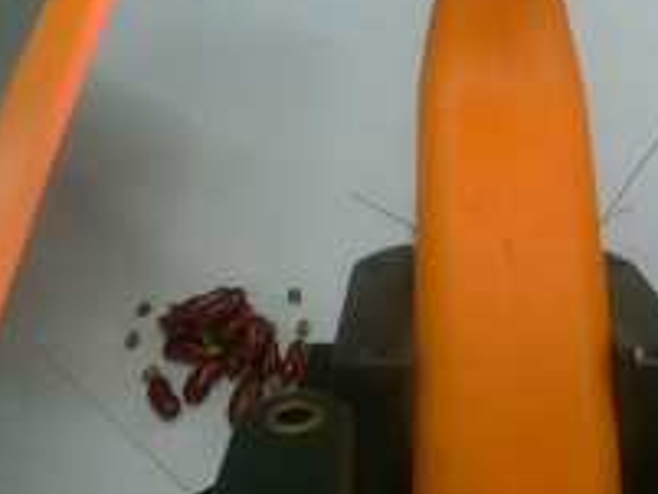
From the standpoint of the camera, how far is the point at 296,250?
254 millimetres

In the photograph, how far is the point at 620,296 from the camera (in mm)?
87

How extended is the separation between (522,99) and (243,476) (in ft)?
0.21

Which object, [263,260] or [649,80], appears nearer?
[263,260]

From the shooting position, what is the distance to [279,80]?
1.024 feet

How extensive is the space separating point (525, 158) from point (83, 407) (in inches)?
7.14

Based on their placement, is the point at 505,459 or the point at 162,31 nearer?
the point at 505,459

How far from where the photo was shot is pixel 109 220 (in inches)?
10.90

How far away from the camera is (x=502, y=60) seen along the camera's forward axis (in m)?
0.10

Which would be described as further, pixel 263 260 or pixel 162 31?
pixel 162 31

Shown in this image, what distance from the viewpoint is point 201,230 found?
0.27m

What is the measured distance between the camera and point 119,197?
0.28 m

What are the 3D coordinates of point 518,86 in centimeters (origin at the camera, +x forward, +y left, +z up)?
(9.9, -2.7, 2.3)

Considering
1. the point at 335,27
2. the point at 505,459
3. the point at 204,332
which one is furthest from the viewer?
the point at 335,27

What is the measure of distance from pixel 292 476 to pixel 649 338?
0.04 metres

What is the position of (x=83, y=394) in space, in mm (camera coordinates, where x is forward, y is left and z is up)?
(233, 75, -46)

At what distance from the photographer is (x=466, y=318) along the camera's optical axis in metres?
0.08

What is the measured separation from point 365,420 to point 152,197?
21.7 cm

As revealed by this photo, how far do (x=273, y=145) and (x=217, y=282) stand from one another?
6.6 cm

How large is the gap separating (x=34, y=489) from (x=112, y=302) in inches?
2.53

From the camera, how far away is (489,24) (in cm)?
10.7

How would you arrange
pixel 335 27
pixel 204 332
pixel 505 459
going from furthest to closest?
pixel 335 27
pixel 204 332
pixel 505 459

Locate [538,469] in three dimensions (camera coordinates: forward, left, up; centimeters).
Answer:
(7.2, -2.2, -2.4)
